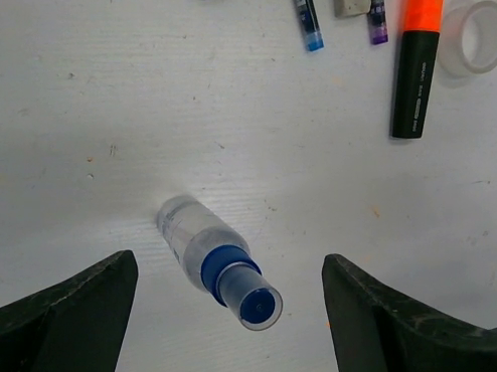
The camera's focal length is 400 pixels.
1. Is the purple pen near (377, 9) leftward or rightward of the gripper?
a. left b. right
b
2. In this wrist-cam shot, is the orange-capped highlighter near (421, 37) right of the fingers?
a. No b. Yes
b
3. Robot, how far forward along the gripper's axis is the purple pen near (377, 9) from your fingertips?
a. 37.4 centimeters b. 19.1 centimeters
b
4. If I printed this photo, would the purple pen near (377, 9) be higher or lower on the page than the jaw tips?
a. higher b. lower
a
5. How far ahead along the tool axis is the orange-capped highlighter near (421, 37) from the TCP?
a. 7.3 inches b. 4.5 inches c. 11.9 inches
a
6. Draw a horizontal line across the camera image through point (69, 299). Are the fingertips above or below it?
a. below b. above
b
